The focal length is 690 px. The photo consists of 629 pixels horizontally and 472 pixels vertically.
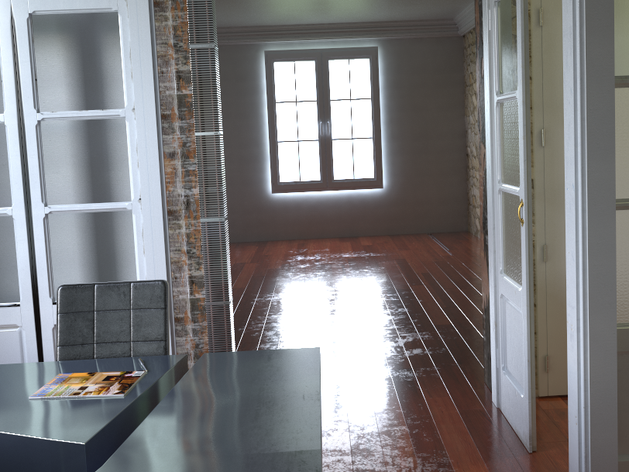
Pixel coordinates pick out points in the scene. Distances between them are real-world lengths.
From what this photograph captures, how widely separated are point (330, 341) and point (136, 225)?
208cm

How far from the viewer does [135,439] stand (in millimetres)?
1907

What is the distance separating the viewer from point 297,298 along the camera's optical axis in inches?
247

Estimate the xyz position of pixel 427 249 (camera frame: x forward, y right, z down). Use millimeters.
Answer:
(8462, 1397, 172)

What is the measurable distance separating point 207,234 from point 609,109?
1831mm

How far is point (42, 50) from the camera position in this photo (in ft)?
11.4

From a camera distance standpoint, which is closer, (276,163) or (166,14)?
(166,14)

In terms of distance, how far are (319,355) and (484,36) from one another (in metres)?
1.88

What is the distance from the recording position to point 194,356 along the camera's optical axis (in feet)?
10.9

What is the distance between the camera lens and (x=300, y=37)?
30.9ft

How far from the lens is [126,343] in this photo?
2.71 meters

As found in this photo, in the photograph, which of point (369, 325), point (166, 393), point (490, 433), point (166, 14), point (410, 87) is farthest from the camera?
point (410, 87)

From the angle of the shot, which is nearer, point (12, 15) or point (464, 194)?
point (12, 15)

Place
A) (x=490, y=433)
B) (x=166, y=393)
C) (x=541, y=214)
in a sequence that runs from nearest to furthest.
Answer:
1. (x=166, y=393)
2. (x=490, y=433)
3. (x=541, y=214)

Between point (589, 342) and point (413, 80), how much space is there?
7.68 m

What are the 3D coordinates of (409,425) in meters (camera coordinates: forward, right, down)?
(3.45, 0.47, 0.94)

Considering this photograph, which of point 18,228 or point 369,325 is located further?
point 369,325

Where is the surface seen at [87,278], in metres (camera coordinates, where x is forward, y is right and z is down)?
(3.66, -1.18, 0.22)

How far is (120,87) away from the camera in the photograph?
11.5ft

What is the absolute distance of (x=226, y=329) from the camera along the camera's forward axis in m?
3.29

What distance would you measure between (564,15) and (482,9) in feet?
4.26

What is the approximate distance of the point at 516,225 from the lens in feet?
10.2

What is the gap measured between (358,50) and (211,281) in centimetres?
682
